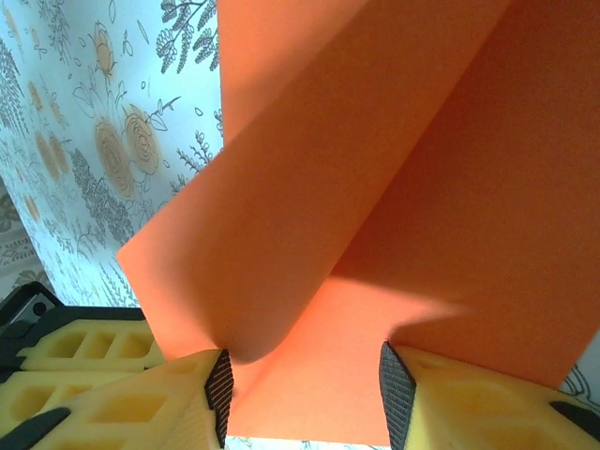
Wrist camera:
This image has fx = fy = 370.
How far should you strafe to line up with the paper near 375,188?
Right: 1.3 centimetres.
